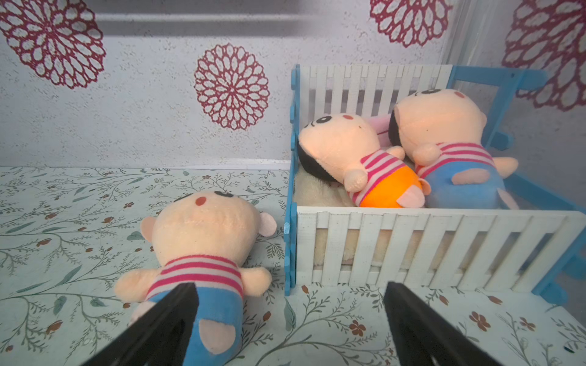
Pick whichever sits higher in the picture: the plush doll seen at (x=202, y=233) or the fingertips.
The plush doll seen at (x=202, y=233).

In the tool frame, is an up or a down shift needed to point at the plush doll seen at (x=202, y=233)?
Down.

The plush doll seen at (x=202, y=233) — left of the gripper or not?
Yes.

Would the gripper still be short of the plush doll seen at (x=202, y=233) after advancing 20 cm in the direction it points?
No.

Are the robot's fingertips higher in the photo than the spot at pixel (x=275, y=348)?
Yes.

